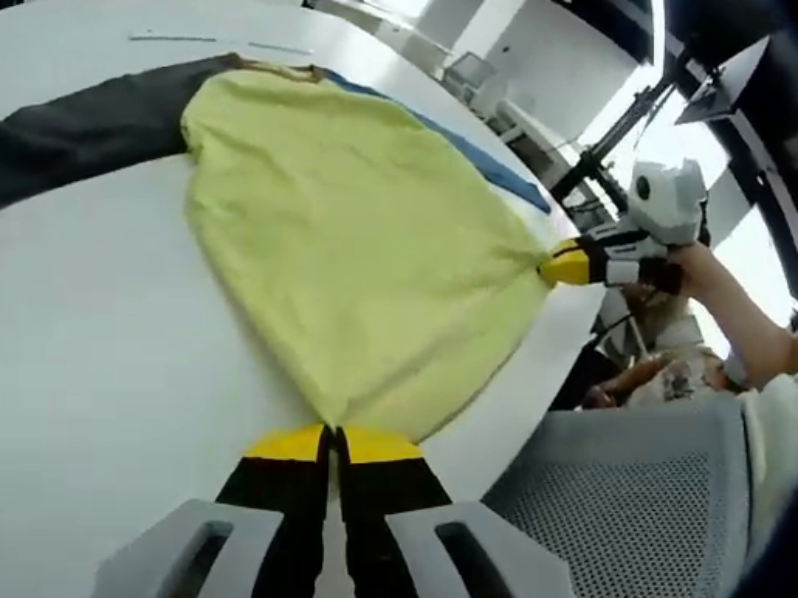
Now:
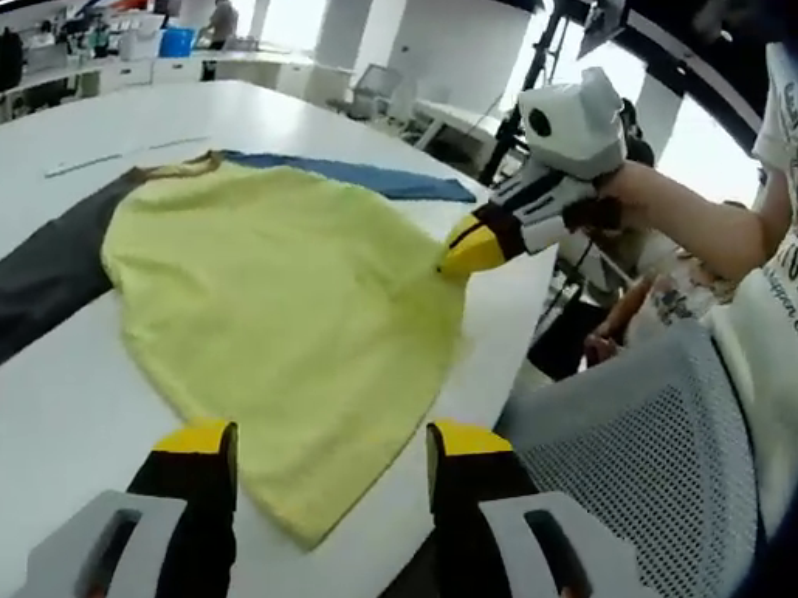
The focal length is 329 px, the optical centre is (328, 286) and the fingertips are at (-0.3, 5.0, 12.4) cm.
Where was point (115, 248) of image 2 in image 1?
[199, 116]
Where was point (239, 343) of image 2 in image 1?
[320, 249]
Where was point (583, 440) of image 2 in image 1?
[601, 471]
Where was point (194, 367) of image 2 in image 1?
[267, 259]
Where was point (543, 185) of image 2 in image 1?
[631, 236]
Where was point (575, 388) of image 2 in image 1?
[608, 420]
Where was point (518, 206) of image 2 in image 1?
[609, 245]
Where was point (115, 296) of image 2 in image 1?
[187, 161]
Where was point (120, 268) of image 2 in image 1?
[202, 135]
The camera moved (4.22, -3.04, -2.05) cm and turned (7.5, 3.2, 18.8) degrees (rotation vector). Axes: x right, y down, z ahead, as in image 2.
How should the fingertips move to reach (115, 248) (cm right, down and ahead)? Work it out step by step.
Same point in image 1: (199, 116)
Lens distortion: too large to triangulate
Depth by eye ≈ 24.9 cm
Right of the camera ≈ -19.1 cm
Down from the camera ≈ -3.4 cm
Offset = (right, down, depth) − fingertips = (-19.1, -3.4, 24.9) − (-0.3, 5.0, 12.4) = (-18.8, -8.4, 12.5) cm
If I closed now, would that point be between the fingertips? no
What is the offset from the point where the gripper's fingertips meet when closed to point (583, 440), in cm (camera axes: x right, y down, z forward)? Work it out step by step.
Same point in image 1: (601, 471)
Lens distortion: too large to triangulate
Depth by eye ≈ 14.6 cm
Right of the camera ≈ 16.5 cm
Down from the camera ≈ 9.9 cm
Offset = (right, down, depth) − fingertips = (16.5, 9.9, 14.6) − (-0.3, 5.0, 12.4) = (16.8, 4.9, 2.2) cm
If I closed now, would that point be between the fingertips? no
